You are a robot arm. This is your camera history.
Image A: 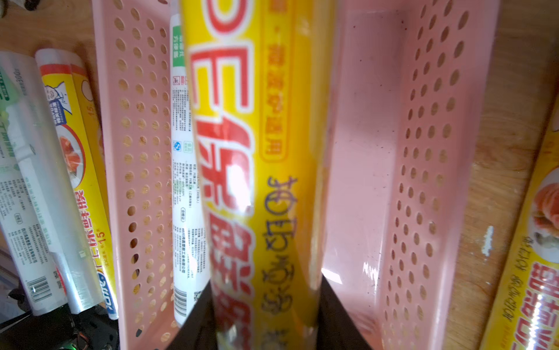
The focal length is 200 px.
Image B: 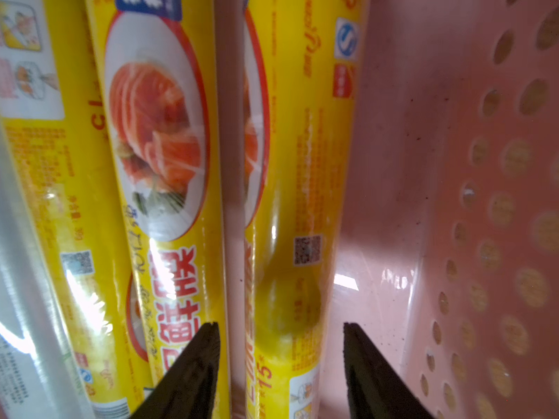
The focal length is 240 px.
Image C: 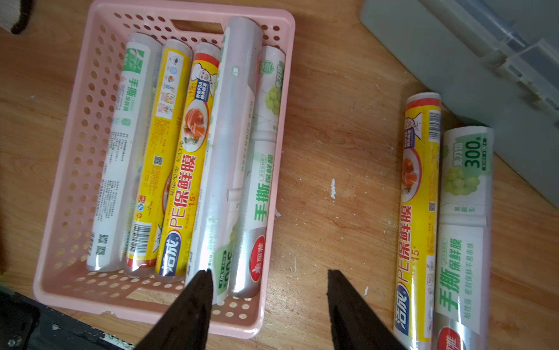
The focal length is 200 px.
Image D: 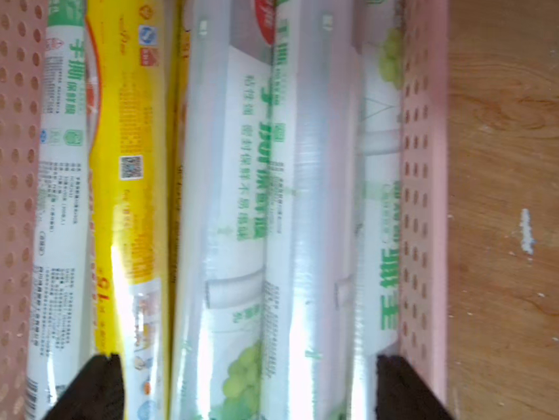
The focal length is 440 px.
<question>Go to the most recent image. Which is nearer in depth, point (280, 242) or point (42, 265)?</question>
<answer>point (280, 242)</answer>
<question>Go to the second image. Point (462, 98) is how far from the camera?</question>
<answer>0.090 metres or so.</answer>
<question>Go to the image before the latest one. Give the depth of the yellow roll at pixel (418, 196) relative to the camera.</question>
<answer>Somewhere near 0.251 metres.</answer>
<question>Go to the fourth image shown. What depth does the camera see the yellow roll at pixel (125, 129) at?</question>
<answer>Somewhere near 0.221 metres.</answer>
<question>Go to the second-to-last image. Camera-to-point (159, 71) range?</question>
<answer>The depth is 0.279 metres.</answer>
